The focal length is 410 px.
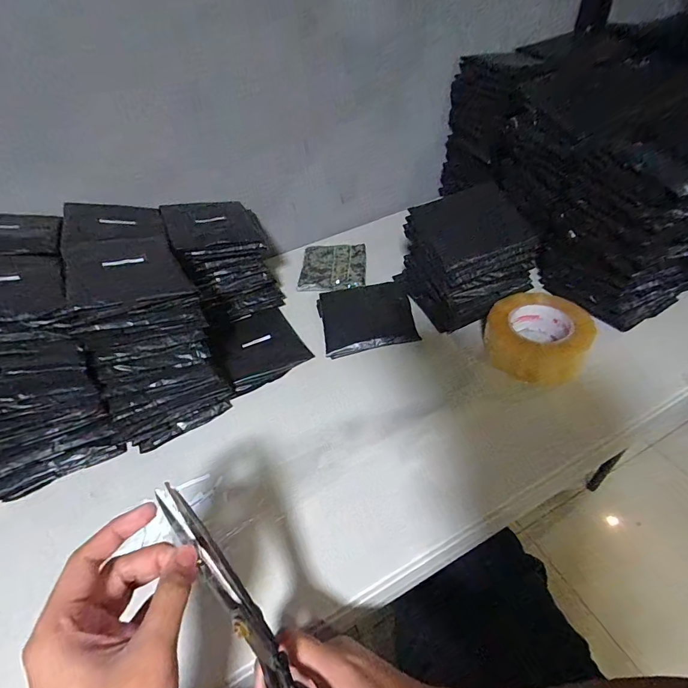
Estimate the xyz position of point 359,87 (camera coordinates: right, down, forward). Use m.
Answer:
(0.028, -0.461, 0.735)

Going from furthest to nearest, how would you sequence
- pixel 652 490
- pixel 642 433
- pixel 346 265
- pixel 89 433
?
pixel 642 433 > pixel 652 490 > pixel 346 265 > pixel 89 433

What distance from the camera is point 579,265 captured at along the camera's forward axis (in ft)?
2.001

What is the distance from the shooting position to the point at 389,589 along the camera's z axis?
1.333ft

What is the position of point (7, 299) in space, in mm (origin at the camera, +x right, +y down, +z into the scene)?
(-340, -45, 412)

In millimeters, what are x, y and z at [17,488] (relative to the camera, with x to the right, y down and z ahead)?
(-369, 164, 462)

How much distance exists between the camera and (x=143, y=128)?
609mm

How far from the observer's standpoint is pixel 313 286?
71.1cm

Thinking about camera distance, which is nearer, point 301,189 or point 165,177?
point 165,177

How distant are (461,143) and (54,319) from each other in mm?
740

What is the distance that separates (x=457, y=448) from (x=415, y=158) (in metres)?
0.604

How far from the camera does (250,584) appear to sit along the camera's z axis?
0.400 m

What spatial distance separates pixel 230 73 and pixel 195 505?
62.3 centimetres

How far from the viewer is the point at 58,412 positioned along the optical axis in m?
0.456

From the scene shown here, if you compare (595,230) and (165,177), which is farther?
(165,177)

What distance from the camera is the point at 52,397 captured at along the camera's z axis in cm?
44.8

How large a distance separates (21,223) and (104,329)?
0.761ft

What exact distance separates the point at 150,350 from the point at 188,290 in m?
0.085

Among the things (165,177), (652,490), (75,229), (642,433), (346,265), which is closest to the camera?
(75,229)

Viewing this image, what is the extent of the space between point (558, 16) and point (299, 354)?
0.933 m

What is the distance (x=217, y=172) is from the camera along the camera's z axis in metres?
0.690

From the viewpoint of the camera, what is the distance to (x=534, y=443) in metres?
0.518

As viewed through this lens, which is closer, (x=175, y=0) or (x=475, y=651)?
(x=475, y=651)
